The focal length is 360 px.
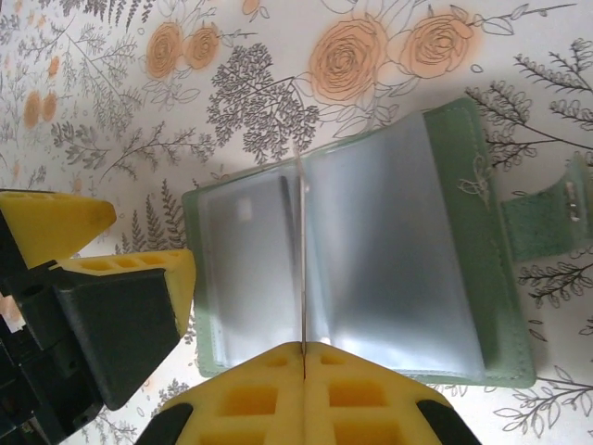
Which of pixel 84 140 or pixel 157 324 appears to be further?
pixel 84 140

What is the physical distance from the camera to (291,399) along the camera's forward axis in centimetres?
6.5

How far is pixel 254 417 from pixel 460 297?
9.6 centimetres

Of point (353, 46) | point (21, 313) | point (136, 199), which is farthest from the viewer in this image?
point (136, 199)

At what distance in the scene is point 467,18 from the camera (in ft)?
0.46

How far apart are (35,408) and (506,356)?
16.8cm

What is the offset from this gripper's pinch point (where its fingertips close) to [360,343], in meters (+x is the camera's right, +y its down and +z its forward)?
(0.023, 0.013, 0.050)

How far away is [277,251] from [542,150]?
0.11 m

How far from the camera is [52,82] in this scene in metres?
0.35

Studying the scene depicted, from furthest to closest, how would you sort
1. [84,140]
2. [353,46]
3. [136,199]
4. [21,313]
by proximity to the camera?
[84,140]
[136,199]
[353,46]
[21,313]

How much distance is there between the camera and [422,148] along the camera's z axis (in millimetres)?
141

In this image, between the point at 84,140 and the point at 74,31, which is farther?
the point at 74,31

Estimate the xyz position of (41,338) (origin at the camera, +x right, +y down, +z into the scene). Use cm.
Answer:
(-8.5, 3.9, 11.8)

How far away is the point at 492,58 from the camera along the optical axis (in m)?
0.14

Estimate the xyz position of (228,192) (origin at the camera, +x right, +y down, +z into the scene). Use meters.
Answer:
(-0.039, -0.016, 0.199)

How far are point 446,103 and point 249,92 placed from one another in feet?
0.35

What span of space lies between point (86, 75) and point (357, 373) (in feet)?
1.13

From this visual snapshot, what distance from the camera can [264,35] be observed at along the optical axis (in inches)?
7.81

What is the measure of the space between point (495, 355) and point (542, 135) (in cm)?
7.9

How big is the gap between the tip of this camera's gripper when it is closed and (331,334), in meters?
0.06

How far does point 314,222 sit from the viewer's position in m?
0.16

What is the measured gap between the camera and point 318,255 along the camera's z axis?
0.516ft

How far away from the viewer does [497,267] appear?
5.08 inches

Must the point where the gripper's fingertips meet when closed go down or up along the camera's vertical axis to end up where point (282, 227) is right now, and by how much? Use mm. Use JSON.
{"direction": "up", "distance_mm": 33}

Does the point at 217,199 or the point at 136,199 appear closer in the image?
the point at 217,199

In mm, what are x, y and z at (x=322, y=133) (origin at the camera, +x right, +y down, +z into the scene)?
(11, -42, 174)

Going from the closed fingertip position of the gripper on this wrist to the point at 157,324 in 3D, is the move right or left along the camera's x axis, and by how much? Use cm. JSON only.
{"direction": "left", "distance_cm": 5.9}
